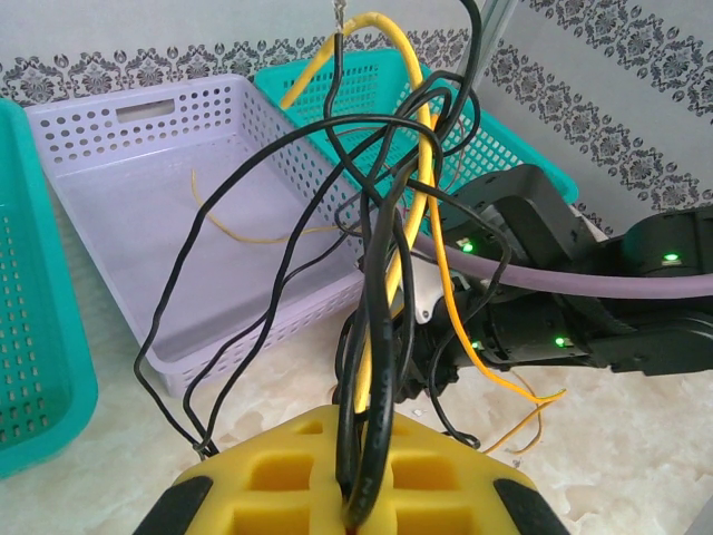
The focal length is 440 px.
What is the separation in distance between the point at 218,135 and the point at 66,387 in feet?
1.29

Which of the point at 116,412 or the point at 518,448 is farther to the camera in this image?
the point at 518,448

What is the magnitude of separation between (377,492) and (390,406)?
0.037ft

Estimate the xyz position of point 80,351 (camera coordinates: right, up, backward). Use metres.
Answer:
(-0.171, -0.051, -0.277)

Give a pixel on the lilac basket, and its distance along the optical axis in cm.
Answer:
[77,125], 46.6 cm

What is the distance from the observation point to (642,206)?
0.67 metres

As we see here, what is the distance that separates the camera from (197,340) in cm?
41.0

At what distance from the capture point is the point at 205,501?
0.193ft

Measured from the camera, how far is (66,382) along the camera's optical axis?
29.4 centimetres

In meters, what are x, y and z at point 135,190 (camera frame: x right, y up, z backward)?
(-0.247, 0.094, -0.504)

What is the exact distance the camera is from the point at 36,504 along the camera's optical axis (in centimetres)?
30.9

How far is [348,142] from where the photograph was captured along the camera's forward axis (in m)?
0.64

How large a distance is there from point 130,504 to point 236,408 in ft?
0.34

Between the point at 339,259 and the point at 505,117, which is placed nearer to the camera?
the point at 339,259

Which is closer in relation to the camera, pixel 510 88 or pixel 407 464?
pixel 407 464

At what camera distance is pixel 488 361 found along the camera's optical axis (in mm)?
308

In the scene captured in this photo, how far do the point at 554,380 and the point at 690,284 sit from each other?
32.7cm

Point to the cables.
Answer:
(382, 368)

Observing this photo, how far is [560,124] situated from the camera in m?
0.74
